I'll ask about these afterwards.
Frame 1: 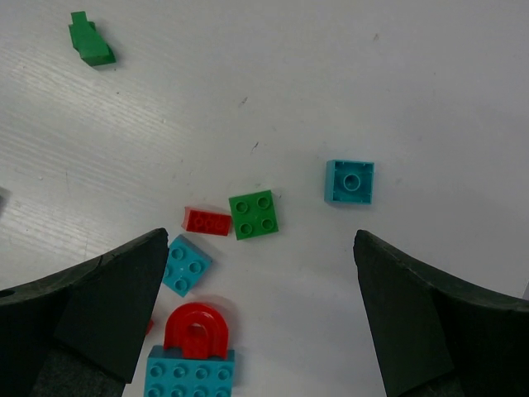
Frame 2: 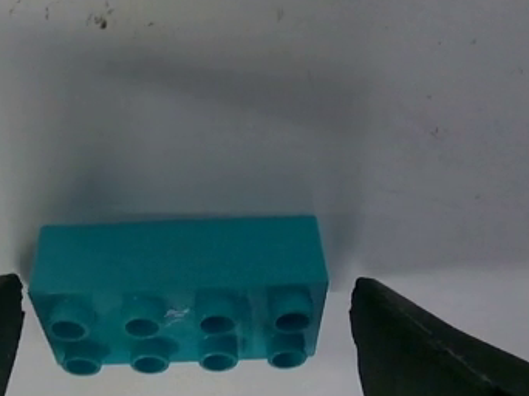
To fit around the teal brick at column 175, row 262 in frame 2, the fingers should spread 34 millimetres.
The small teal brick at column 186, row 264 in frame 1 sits 233 millimetres from the camera.
